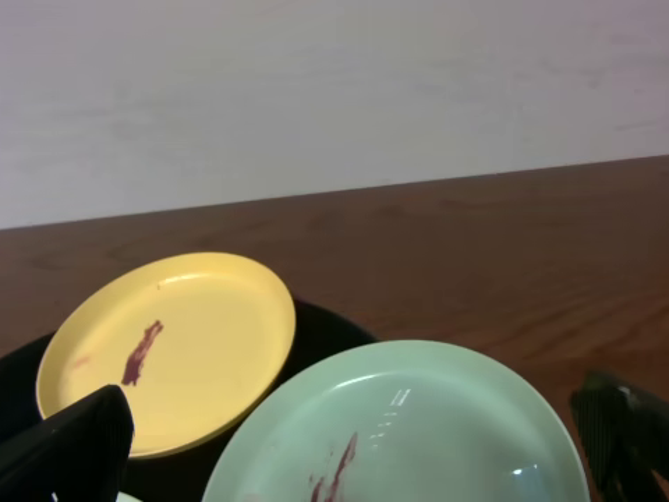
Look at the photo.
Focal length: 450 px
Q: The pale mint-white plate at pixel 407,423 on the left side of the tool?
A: No.
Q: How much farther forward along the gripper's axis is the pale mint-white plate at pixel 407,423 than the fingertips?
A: 13.5 centimetres.
